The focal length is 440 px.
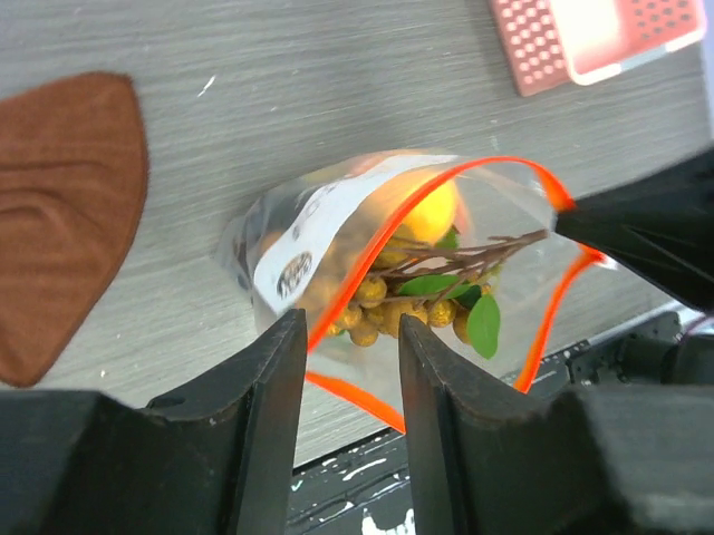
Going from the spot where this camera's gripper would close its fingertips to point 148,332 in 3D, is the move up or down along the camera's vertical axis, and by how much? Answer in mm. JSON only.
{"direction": "down", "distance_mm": 39}

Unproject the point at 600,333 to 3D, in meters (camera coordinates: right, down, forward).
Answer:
(0.319, 0.085, 0.570)

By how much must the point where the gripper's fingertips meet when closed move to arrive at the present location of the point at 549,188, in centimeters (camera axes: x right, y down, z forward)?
(10.2, -5.8, 7.6)

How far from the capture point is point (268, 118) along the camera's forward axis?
1.352 feet

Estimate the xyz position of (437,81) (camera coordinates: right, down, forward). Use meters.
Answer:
(0.087, -0.203, 0.472)

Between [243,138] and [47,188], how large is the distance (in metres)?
0.164

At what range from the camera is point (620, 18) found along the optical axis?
1.811ft

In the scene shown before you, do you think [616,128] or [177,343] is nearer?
[177,343]

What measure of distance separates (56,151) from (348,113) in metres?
0.258

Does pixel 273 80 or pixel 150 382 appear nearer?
pixel 150 382

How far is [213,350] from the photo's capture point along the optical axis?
405mm

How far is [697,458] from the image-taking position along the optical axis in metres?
0.031

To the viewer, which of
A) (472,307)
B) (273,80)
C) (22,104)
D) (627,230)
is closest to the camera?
(627,230)

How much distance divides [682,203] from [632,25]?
0.519m

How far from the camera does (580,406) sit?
0.116 ft

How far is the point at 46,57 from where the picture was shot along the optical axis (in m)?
0.350

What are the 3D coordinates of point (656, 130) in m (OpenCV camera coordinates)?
(0.407, -0.188, 0.588)

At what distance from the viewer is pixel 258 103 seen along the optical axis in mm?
409

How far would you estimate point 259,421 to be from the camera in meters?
0.078

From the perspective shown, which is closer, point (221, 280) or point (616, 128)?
point (221, 280)

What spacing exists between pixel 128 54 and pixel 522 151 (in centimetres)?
41.8

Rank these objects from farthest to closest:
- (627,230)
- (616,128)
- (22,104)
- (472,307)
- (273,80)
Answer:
(616,128), (273,80), (22,104), (472,307), (627,230)

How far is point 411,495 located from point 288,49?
48.1 cm

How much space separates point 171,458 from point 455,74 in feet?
1.662

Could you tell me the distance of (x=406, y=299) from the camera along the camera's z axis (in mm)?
264

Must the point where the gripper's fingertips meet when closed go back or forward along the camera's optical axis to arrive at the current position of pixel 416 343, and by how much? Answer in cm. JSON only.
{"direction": "back", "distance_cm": 3.7}

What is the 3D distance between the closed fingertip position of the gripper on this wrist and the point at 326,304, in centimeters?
4.8
